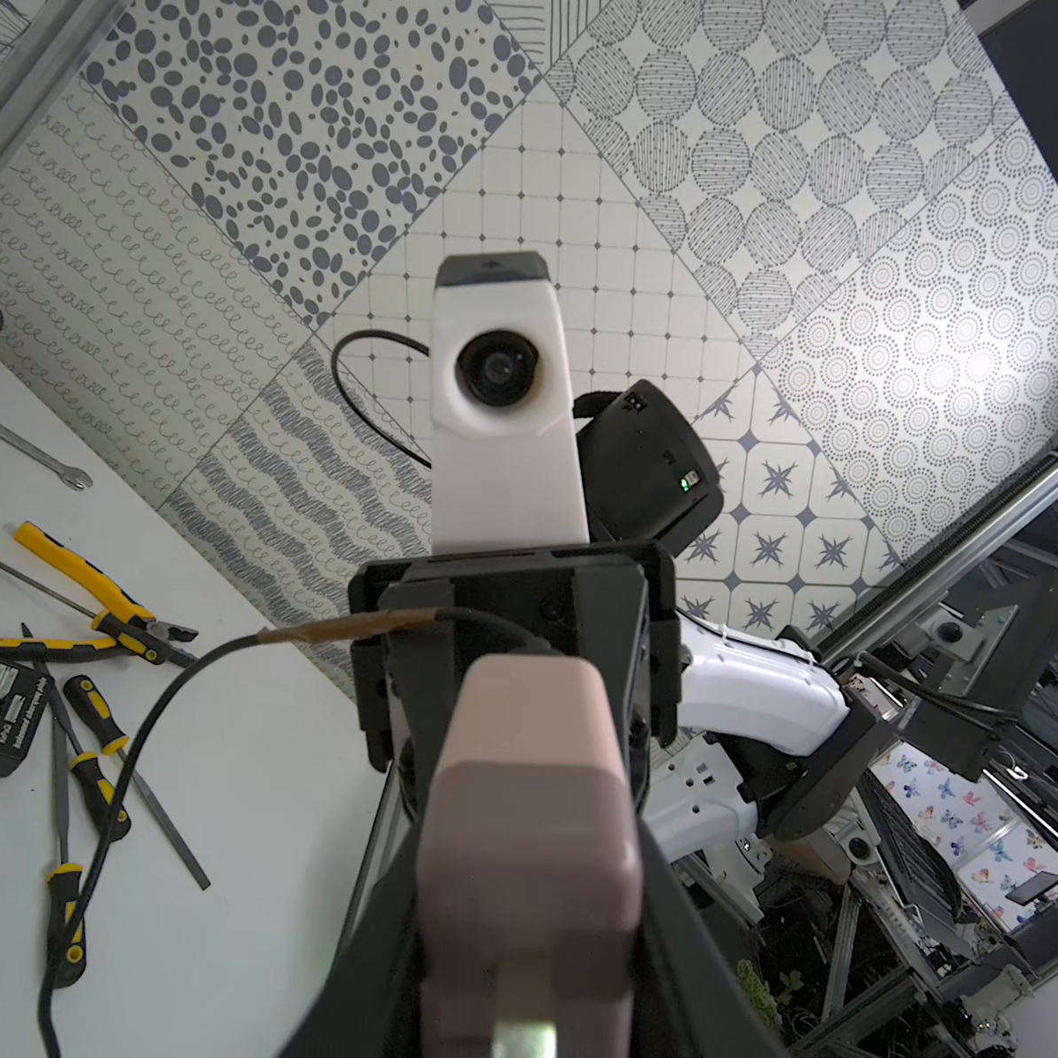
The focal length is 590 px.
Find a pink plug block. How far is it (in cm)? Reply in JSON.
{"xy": [531, 823], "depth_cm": 7.3}
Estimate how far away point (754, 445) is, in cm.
67.9
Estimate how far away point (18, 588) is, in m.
0.468
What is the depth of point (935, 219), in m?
0.620
